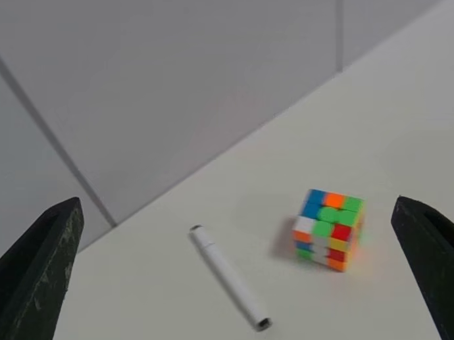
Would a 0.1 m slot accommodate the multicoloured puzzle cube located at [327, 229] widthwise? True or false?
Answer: True.
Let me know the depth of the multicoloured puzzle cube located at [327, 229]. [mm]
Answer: Roughly 412 mm from the viewpoint.
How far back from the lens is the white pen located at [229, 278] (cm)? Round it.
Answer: The depth is 47 cm.
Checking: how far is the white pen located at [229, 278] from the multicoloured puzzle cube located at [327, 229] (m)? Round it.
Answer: Close to 0.12 m.
